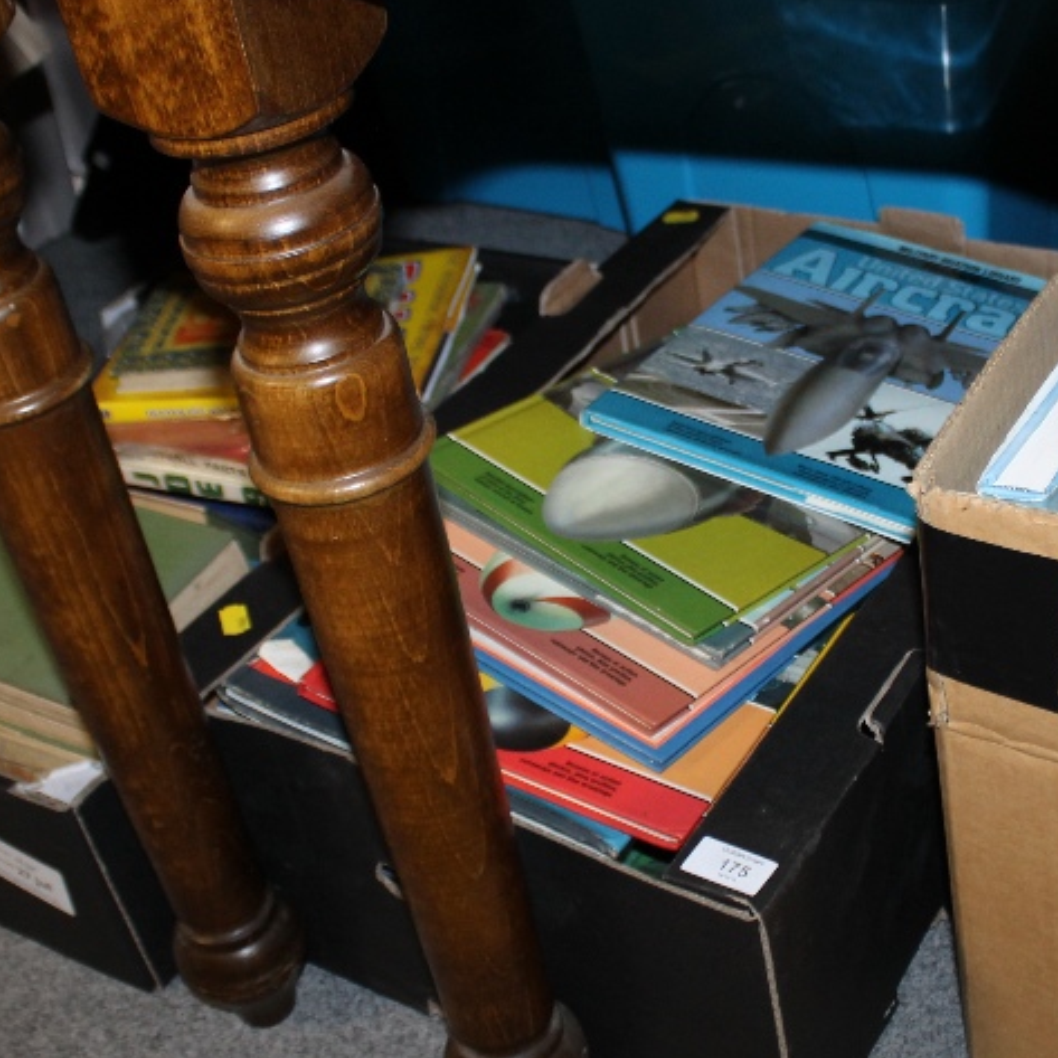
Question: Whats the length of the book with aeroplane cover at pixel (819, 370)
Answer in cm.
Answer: About 29.1 cm, I think.

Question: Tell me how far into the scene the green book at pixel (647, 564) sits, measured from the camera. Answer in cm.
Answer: 148.5 cm from the camera.

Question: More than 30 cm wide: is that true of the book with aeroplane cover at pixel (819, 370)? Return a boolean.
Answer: False

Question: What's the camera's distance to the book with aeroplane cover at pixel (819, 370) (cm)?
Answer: Depth: 157.8 cm.

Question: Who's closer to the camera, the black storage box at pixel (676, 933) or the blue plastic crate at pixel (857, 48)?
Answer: The closer one is the black storage box.

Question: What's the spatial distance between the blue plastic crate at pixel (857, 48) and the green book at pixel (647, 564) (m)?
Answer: Best guess: 0.476 m.

